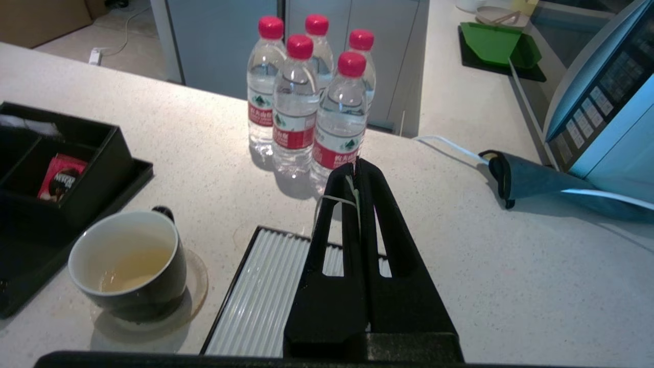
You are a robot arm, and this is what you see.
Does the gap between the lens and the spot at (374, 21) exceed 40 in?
Yes
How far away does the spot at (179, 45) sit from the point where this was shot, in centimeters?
Around 173.1 cm.
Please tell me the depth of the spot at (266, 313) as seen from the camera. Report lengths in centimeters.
Close to 21.3 cm.
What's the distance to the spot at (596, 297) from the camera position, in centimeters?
Around 41.9 cm.
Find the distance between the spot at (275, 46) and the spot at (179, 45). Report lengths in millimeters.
Straight line: 1588 mm.
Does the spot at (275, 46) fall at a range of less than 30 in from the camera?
Yes
